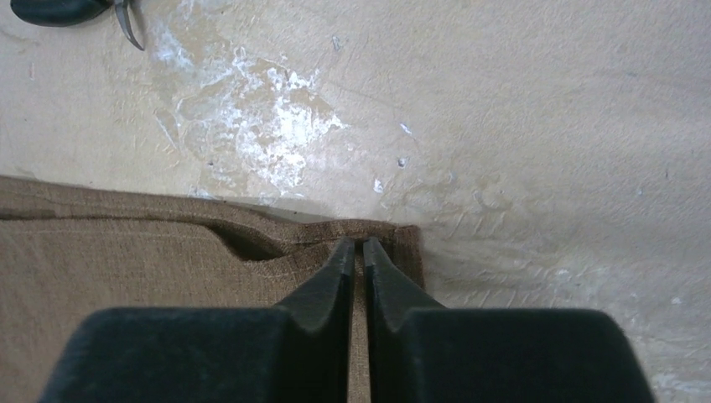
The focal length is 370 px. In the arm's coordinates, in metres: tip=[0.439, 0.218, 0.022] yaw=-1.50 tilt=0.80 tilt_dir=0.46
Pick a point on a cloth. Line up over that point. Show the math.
Cloth: at (102, 249)
Going straight down, the gripper lands at: (364, 240)
Error right in the picture ≈ -0.162 m
Error up in the picture ≈ -0.019 m
Picture right, in the arm's axes = (cos(yaw), sin(yaw)) = (cos(-1.50), sin(-1.50)) = (0.071, -0.997)
Picture up, in the arm's axes = (-sin(yaw), cos(yaw)) = (0.997, 0.071)
Move = error right × picture right + error up × picture up = -0.162 × (0.071, -0.997) + (-0.019) × (0.997, 0.071) = (-0.030, 0.160) m
Target = tip + move = (0.439, 0.218) + (-0.030, 0.160) = (0.409, 0.378) m
Length of the move = √((-0.030)² + 0.160²) = 0.163 m
Lined up before moving (within 0.02 m)? 0.163 ≥ 0.02, so no
